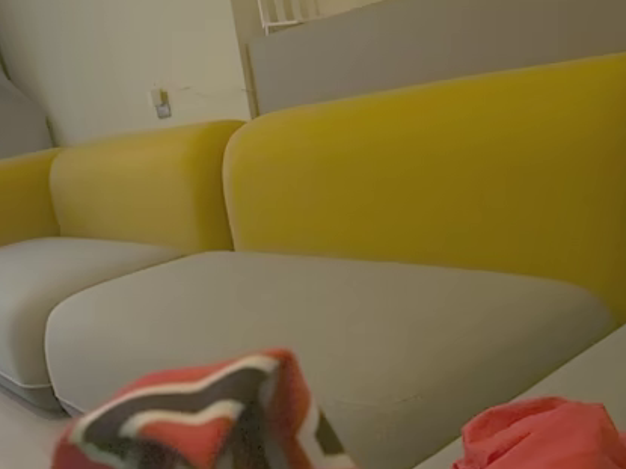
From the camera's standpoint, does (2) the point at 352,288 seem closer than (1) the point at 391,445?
No

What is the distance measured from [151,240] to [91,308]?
81.5 centimetres

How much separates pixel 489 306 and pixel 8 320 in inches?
51.19

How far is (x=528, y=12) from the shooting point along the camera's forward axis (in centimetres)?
162.0

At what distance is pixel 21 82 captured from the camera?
3683mm

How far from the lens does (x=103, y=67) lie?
3057mm

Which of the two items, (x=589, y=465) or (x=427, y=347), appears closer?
(x=589, y=465)

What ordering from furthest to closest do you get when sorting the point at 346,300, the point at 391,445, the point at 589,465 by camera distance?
1. the point at 346,300
2. the point at 391,445
3. the point at 589,465

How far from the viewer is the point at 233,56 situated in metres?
2.418

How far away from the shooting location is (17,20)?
3.516m

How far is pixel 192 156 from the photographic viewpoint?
6.972 ft

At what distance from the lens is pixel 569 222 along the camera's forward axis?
130.2 centimetres

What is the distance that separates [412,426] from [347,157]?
34.00 inches

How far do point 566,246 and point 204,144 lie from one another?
1.137m

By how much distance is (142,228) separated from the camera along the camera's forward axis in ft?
7.977

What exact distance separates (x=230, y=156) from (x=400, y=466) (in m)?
1.285

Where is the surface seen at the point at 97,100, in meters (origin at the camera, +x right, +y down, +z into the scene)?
(-0.932, -0.579, 3.164)

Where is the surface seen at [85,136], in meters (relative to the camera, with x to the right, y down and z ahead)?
(-1.037, -0.448, 3.314)

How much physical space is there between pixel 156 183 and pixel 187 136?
0.723 ft

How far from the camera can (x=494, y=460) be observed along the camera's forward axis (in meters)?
0.576

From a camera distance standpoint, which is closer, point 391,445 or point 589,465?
point 589,465

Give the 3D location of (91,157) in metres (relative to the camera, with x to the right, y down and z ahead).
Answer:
(-0.810, -0.282, 2.655)

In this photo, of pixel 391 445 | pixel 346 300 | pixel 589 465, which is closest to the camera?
pixel 589 465
